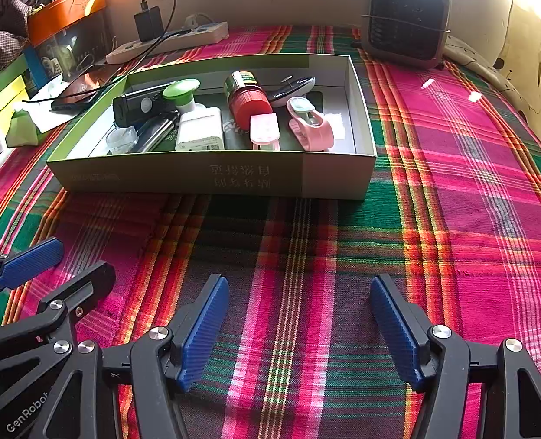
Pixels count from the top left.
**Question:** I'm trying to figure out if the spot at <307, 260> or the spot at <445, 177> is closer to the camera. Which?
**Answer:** spot at <307, 260>

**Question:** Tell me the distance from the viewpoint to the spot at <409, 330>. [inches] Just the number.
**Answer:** 2.8

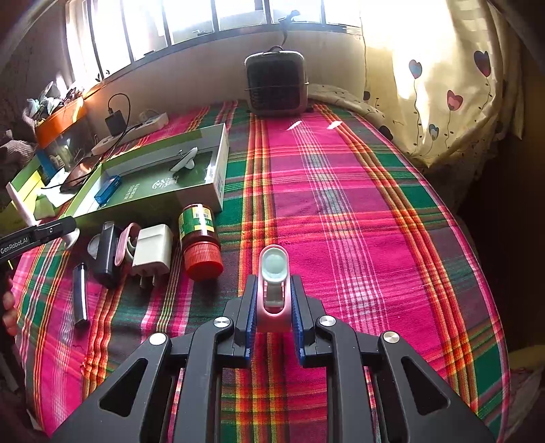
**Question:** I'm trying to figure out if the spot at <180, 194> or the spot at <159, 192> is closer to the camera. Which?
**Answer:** spot at <180, 194>

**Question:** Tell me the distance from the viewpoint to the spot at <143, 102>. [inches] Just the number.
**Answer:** 18.5

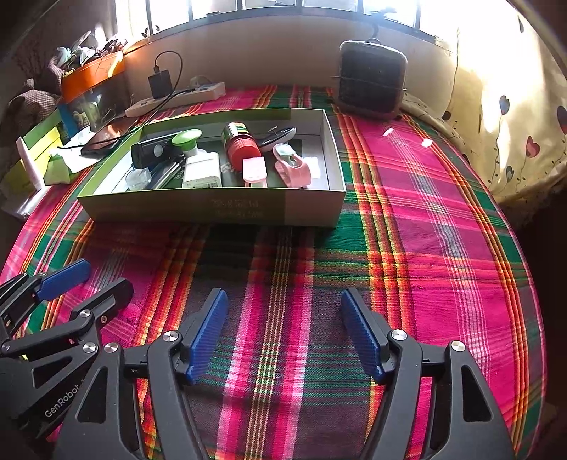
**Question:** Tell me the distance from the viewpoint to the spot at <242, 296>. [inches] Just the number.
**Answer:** 4.9

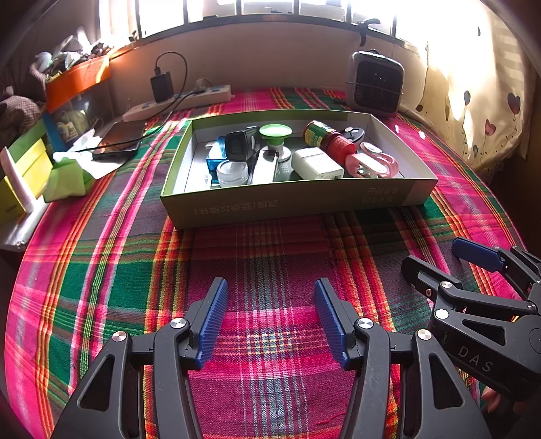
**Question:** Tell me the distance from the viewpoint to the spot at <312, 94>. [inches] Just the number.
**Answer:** 16.4

